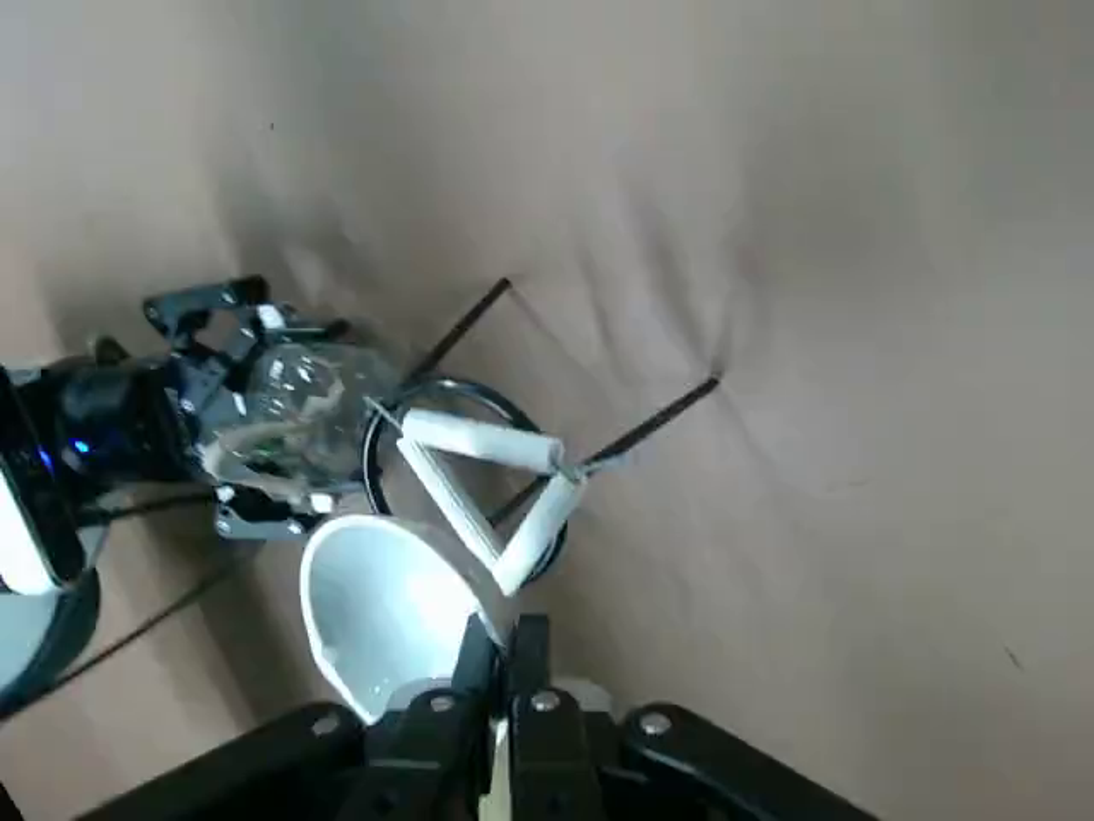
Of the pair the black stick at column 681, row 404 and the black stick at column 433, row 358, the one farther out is the black stick at column 433, row 358.
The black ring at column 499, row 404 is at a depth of 13.0 inches.
